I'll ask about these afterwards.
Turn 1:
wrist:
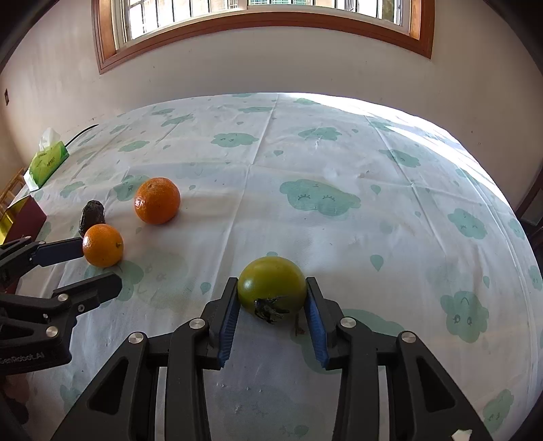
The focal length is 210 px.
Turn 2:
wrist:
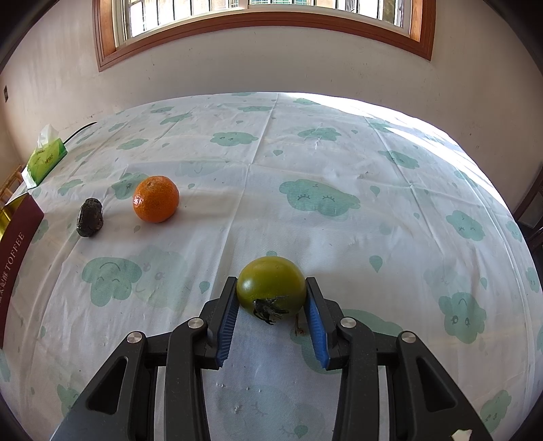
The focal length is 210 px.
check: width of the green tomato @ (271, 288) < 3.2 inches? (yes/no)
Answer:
yes
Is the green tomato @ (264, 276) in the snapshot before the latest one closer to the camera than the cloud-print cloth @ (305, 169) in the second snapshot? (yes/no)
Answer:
yes
